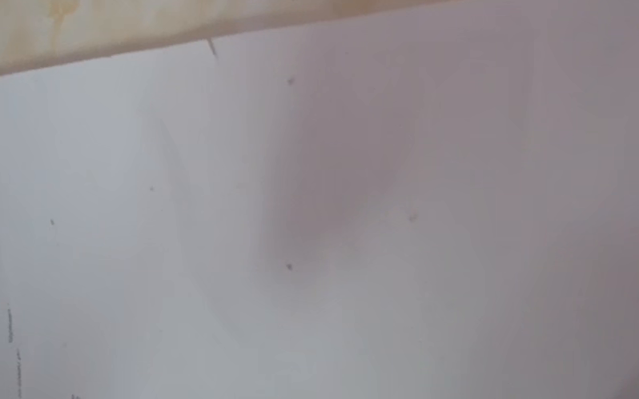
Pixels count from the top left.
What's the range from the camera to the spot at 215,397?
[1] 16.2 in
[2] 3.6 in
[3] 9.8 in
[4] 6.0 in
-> [4]
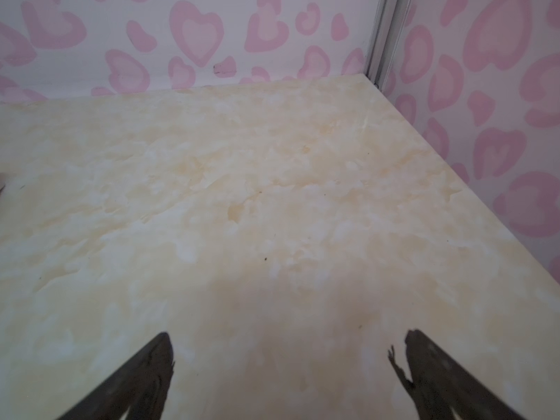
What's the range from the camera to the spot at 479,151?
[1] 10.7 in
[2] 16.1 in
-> [1]
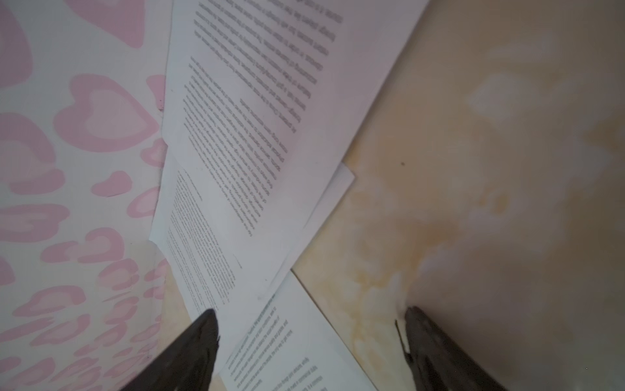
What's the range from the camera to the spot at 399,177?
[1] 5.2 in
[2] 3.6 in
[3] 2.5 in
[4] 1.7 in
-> [2]
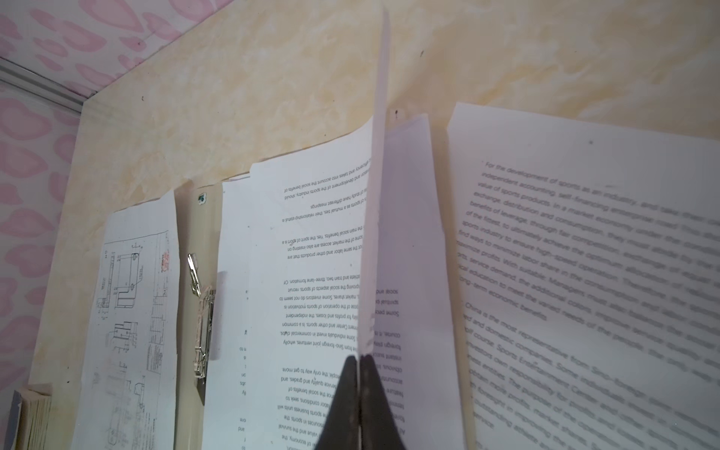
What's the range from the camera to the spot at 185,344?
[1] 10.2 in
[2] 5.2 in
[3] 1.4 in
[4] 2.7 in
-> [1]
